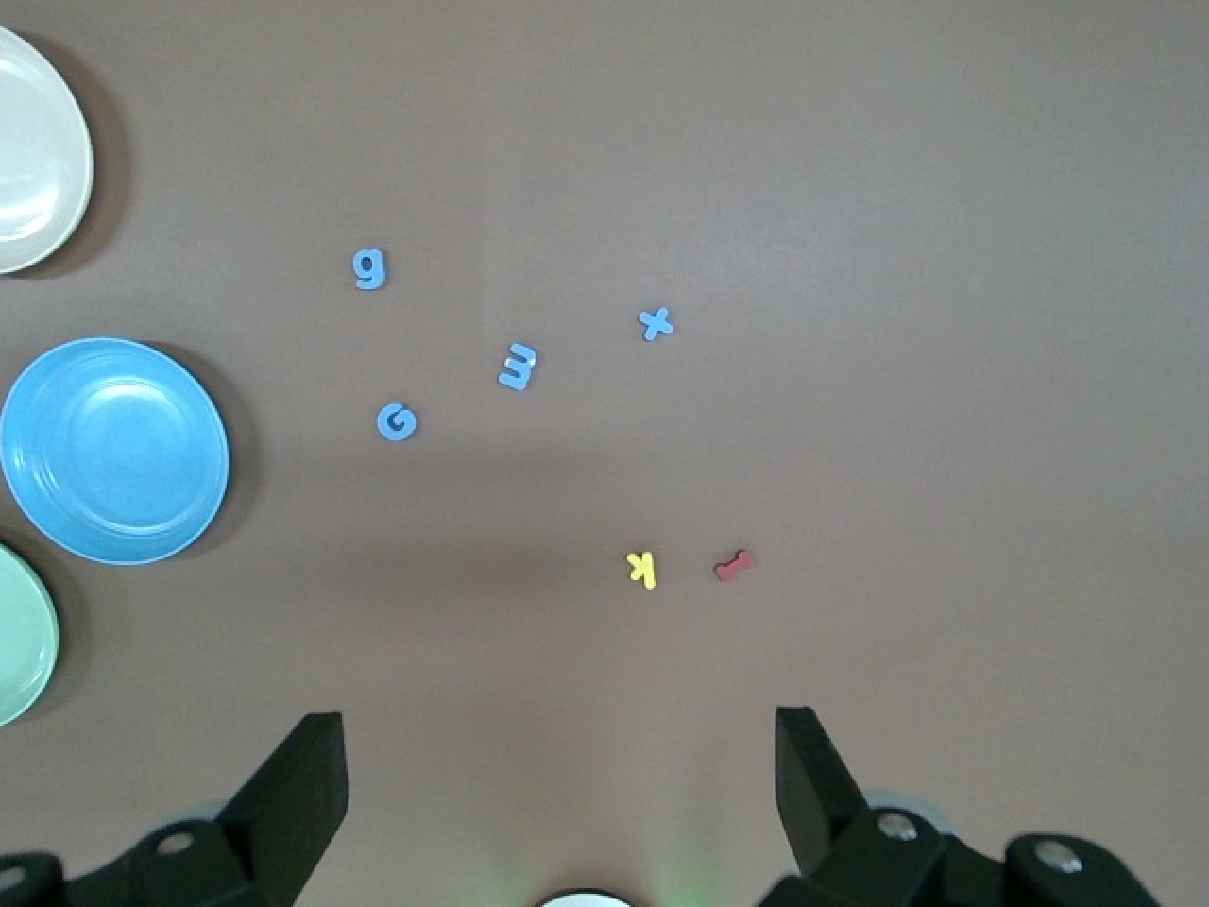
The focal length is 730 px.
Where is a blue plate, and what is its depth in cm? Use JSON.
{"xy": [116, 454], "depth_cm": 63.9}
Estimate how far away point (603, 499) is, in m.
0.647
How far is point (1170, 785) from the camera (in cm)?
68.2
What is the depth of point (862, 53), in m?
0.585
